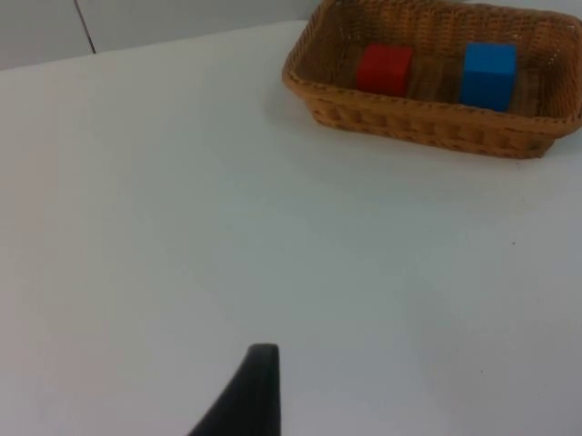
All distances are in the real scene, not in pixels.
Please determine how far apart pixel (457, 258) and pixel (91, 405) are.
Approximately 31.8 centimeters.
farther from camera: pixel (369, 50) than pixel (457, 258)? Answer yes or no.
Yes.
Is pixel (1, 254) further back in the scene than pixel (543, 33)? Answer yes or no.
No.
Depth to pixel (509, 290), please.
Approximately 46.3 centimeters.
